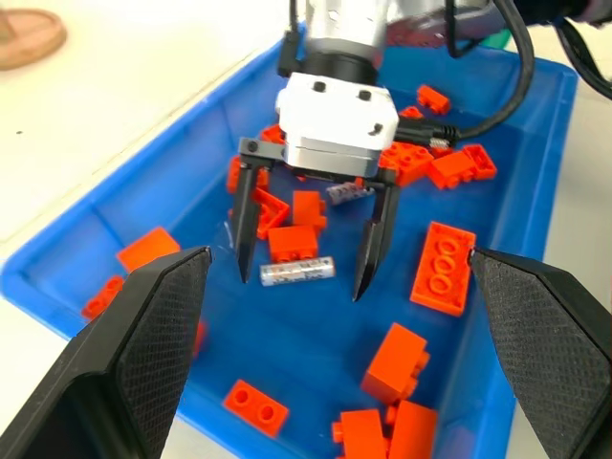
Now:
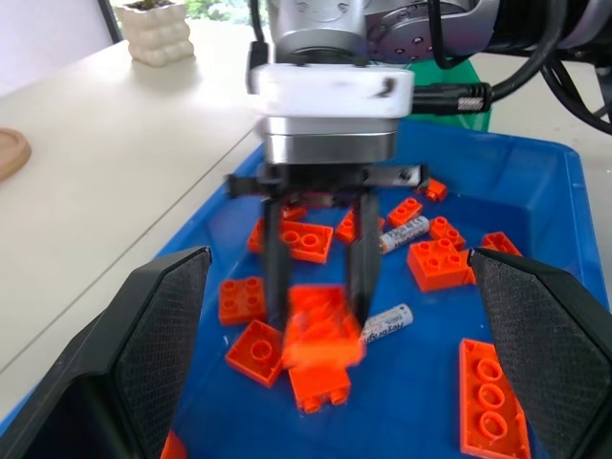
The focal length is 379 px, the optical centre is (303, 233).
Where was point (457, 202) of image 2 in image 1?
[458, 117]
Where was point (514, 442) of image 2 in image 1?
[455, 296]
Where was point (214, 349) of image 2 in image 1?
[221, 209]
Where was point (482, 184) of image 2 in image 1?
[484, 101]
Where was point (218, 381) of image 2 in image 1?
[222, 232]
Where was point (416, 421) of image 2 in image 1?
[379, 278]
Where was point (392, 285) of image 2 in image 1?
hidden
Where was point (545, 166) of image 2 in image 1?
[545, 87]
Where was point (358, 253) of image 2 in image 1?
moved
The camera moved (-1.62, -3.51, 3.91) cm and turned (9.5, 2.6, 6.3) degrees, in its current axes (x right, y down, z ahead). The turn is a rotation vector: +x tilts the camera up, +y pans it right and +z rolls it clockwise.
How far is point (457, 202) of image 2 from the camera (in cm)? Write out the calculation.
Same point in image 1: (458, 117)
Lens distortion: small
With the camera's turn undone = (458, 117) rotated by (-9.5, -2.6, -6.3) degrees = (423, 170)
Disparity in x = 423 − 457 = -34 px
Pixels from centre = 423 − 303 = 120 px
Depth = (focal length × move right − pixels from centre × move ahead) ÷ disparity = (379 × (-1.62) − 120 × 3.91) ÷ (-34) = (-613.98 − 469.2) ÷ (-34) = -1083.18 ÷ (-34) = 31.9 cm
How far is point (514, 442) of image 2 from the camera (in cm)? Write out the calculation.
Same point in image 1: (455, 296)
Lens distortion: small
With the camera's turn undone = (455, 296) rotated by (-9.5, -2.6, -6.3) degrees = (450, 344)
Disparity in y = 344 − 442 = -98 px
Pixels from centre = 344 − 233 = 111 px
Depth = (focal length × move down − pixels from centre × move ahead) ÷ disparity = (379 × (-3.51) − 111 × 3.91) ÷ (-98) = (-1330.29 − 434.01) ÷ (-98) = -1764.3 ÷ (-98) = 18.0 cm
